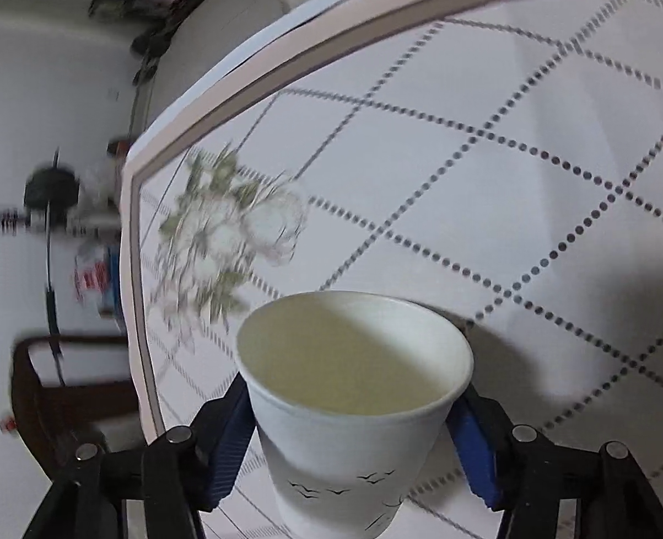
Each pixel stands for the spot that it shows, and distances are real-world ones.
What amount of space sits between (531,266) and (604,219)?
39 mm

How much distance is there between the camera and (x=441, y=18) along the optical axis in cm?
13.8

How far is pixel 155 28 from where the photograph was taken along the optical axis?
1.789 meters

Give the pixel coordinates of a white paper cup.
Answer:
[348,417]

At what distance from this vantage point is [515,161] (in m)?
0.125

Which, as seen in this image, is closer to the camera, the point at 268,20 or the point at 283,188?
the point at 283,188

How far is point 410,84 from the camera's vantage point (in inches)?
5.96

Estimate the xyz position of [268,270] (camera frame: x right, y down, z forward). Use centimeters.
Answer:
(-3.9, 0.1, 20.8)

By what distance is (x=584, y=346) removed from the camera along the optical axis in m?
0.108

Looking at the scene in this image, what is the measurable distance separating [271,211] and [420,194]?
0.095 m

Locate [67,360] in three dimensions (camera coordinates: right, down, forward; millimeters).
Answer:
(-1562, 517, 1486)

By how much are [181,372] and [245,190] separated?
0.577 ft

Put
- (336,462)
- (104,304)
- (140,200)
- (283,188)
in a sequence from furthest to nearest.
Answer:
1. (104,304)
2. (140,200)
3. (283,188)
4. (336,462)

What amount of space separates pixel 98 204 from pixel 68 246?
0.345 metres

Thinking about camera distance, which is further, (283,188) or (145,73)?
(145,73)

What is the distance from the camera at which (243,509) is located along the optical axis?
24.2 cm

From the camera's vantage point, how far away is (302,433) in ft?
0.257

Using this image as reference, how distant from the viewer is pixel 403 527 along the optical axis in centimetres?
15.4
